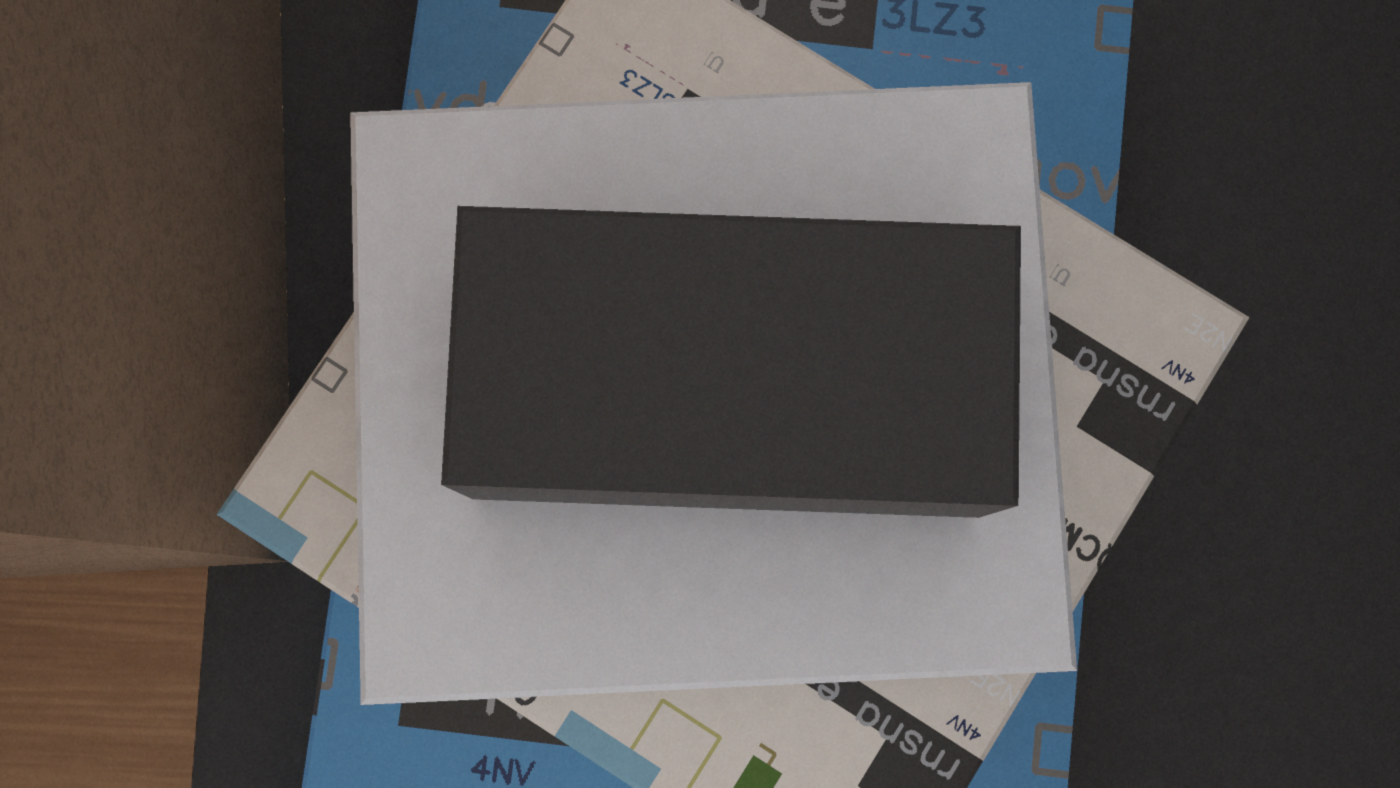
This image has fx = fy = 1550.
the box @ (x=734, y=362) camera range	16.8 cm
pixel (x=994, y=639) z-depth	18.9 cm
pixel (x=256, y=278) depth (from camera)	28.7 cm
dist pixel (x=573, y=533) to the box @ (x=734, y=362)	3.6 cm
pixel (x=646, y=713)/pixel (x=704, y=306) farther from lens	pixel (x=646, y=713)
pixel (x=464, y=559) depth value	19.1 cm
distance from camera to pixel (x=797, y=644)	18.9 cm
